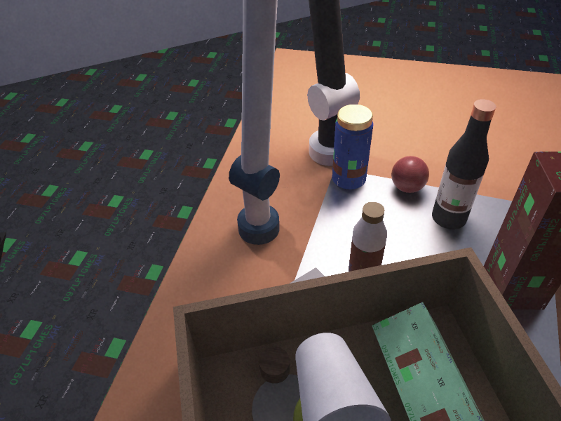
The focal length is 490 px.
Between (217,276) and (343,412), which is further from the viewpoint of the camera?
(217,276)

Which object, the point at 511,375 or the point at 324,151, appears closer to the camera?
the point at 511,375

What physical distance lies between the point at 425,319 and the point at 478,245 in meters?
0.262

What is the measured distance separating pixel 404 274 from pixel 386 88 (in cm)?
62.8

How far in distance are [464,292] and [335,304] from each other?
0.180 m

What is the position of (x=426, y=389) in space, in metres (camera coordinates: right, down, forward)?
(0.169, 0.206, 0.568)

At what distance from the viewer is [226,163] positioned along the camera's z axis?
98.2cm

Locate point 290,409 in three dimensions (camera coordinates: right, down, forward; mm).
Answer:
(13, 255, 631)

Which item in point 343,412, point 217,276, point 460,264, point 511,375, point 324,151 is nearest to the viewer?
point 343,412

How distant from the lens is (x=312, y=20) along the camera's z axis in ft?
2.660

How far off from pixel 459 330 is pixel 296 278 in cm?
25.2

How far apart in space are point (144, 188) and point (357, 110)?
4.641 feet

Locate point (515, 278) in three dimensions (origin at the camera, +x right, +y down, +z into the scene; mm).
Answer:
(322, 94, 676)

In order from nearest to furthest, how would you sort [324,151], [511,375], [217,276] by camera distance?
[511,375] < [217,276] < [324,151]

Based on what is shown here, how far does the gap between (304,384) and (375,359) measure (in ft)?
0.645

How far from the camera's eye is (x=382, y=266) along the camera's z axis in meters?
0.644

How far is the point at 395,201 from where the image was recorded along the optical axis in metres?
0.893

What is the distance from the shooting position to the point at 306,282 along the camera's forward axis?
0.630 meters

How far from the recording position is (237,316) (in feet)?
2.079

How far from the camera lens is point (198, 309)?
1.989 feet

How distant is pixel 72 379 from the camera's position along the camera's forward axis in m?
1.484

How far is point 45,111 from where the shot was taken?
2.477 metres
